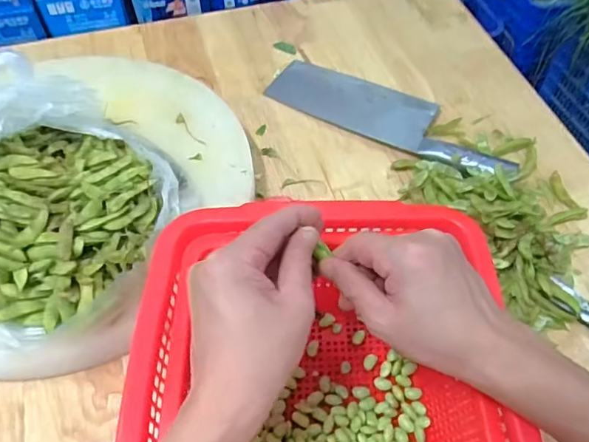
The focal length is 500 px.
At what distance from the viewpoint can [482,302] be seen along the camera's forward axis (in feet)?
1.037

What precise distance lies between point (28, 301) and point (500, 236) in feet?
1.378

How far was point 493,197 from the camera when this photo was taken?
49.7cm

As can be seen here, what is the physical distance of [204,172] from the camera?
0.517 meters

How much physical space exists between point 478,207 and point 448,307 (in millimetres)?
211

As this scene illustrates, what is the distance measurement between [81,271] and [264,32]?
446 mm

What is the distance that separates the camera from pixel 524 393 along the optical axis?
0.294 m

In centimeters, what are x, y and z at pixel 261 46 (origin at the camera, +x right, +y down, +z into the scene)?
(-4.4, -23.7, 70.1)

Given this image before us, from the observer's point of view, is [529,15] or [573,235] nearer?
[573,235]

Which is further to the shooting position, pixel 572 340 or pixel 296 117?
pixel 296 117

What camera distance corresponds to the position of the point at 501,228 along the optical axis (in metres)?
0.474

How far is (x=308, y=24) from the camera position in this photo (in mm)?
730

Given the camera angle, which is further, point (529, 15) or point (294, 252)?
point (529, 15)

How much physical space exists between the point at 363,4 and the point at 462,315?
602 mm

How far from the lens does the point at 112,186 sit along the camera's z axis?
1.507ft

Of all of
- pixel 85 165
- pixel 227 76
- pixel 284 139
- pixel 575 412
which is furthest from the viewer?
pixel 227 76

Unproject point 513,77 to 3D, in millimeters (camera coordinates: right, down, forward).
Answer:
(293, -192, 659)

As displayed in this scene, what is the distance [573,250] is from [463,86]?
0.269 meters

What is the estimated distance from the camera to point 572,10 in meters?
1.401

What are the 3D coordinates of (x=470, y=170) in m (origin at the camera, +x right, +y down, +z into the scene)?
(0.190, -0.054, 0.531)

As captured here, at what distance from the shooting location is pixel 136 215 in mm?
455

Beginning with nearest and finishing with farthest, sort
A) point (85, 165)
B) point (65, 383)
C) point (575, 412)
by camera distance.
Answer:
point (575, 412), point (65, 383), point (85, 165)

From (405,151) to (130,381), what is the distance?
38.1cm
